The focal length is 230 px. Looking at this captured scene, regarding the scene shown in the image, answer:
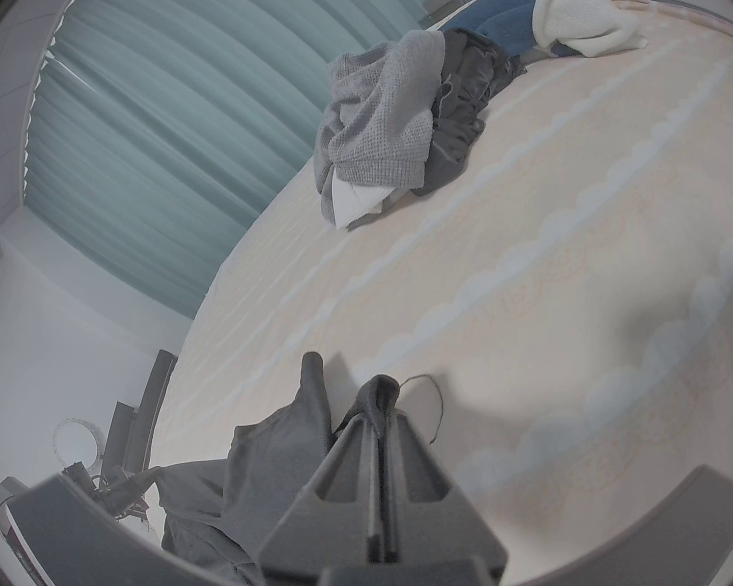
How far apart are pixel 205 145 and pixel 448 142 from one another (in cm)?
162.1

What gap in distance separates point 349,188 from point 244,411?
0.260m

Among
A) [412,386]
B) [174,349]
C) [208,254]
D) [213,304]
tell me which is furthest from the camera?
[174,349]

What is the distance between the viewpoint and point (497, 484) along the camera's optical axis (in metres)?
0.066

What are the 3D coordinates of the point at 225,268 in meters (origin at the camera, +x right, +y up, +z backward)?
(-0.755, 0.129, -1.128)

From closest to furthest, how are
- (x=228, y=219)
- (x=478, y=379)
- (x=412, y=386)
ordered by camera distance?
(x=478, y=379), (x=412, y=386), (x=228, y=219)

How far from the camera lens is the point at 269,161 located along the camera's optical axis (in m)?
1.259

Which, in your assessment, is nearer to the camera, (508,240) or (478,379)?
(478,379)

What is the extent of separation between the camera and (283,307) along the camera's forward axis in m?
0.277

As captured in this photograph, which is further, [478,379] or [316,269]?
[316,269]

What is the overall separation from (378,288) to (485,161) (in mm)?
135

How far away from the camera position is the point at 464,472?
76mm

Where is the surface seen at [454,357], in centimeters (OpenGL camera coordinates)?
(4.3, -3.2, -10.7)

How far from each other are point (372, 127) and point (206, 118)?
1549 mm

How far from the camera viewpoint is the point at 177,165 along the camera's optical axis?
1148 millimetres

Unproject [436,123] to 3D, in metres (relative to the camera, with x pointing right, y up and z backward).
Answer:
(0.059, 0.144, -0.166)

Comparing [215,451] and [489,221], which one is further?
[215,451]

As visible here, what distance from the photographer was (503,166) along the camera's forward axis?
0.143 meters

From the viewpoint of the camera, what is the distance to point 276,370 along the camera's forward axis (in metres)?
0.215

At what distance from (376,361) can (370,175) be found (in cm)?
14.3

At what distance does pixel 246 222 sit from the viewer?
153.2cm

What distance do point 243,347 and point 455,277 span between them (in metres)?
0.309

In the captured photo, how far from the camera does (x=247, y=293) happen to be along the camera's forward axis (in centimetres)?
45.0
